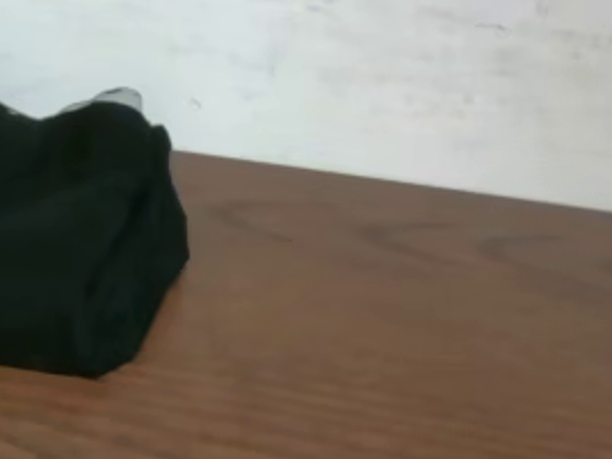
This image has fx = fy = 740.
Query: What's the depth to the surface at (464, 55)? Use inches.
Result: Estimated at 24.3 in.
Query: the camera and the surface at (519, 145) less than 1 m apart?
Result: Yes
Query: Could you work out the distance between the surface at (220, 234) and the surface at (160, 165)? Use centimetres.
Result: They're about 6.6 cm apart.
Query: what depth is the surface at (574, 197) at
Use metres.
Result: Around 0.697 m.
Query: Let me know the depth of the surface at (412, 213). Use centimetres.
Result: 60.9 cm or so.
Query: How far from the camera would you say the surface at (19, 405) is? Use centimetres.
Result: About 32.4 cm.
